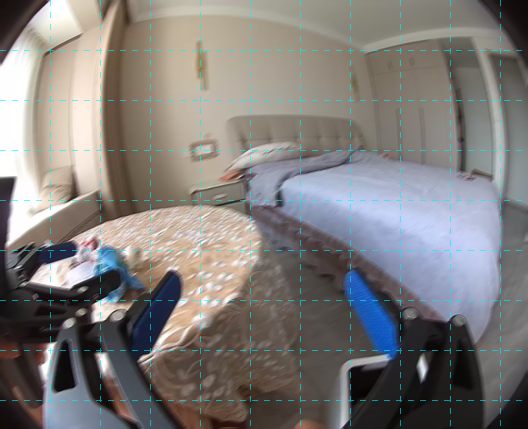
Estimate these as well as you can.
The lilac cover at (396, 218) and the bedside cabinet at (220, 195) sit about 56.2 inches from each other.
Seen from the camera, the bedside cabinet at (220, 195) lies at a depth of 68.2 inches.
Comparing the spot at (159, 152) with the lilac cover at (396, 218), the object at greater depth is the spot at (159, 152).
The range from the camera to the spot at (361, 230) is 28.6 inches.
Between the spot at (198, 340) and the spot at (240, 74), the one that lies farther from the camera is the spot at (240, 74).
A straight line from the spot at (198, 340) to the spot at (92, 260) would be 13.0 inches long.
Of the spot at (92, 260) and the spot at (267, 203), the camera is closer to the spot at (92, 260).
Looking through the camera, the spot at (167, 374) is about 6.0 inches away.
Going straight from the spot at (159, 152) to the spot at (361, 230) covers 71.8 inches.
